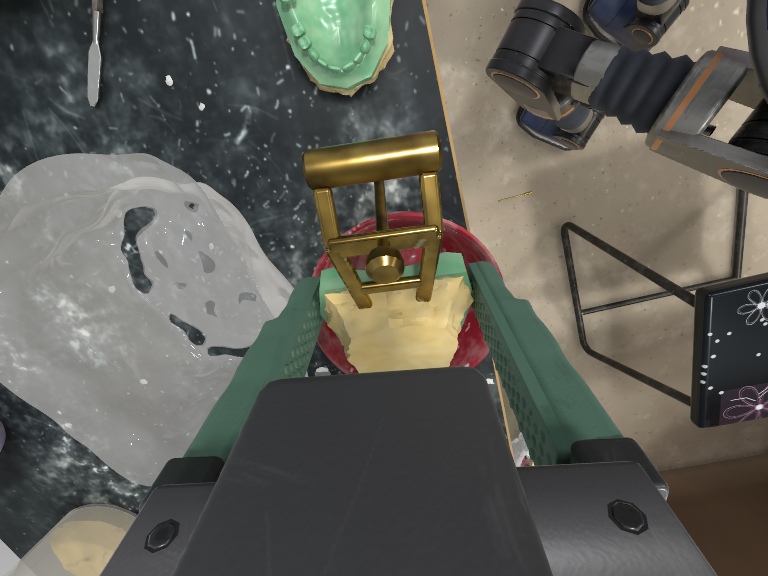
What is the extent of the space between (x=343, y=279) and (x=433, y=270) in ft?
0.103

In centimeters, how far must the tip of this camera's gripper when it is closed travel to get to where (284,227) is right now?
14.2

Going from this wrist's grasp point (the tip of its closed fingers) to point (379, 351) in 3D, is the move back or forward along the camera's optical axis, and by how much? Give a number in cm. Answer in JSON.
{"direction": "back", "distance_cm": 2.0}

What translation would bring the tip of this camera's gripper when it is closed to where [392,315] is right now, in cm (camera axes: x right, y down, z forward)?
(-0.2, 1.1, -3.0)

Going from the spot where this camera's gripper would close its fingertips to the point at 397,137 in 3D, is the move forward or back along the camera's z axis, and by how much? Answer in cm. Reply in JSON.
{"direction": "back", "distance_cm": 5.9}

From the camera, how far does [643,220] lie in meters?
1.056

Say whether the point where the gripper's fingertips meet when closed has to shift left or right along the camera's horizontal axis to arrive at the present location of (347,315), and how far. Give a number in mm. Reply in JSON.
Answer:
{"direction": "left", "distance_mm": 19}

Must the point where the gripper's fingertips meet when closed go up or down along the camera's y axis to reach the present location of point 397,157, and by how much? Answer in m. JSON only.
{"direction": "up", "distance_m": 0.037}

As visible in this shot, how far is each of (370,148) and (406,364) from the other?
0.293 ft

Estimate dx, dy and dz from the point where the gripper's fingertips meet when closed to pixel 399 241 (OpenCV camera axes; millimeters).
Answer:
(0, -14, -52)

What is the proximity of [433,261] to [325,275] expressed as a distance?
49mm

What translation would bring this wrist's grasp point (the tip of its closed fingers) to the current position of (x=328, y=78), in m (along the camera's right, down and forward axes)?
(-0.038, -0.122, 0.047)

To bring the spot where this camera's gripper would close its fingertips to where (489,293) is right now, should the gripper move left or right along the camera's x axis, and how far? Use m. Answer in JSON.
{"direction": "right", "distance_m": 0.033}

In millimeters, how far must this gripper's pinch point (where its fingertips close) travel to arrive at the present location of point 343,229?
121

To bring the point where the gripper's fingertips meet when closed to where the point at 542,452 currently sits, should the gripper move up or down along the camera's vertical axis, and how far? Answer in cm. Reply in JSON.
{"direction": "down", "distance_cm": 3.7}

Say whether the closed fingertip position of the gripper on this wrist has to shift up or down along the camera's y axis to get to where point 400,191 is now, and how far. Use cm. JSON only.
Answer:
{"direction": "up", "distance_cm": 6.9}

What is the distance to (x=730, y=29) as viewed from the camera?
88.0 centimetres

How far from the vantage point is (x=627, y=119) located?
527 mm

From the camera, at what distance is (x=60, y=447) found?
0.368 metres

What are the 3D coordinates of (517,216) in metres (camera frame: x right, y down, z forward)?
(0.386, -0.207, 1.062)
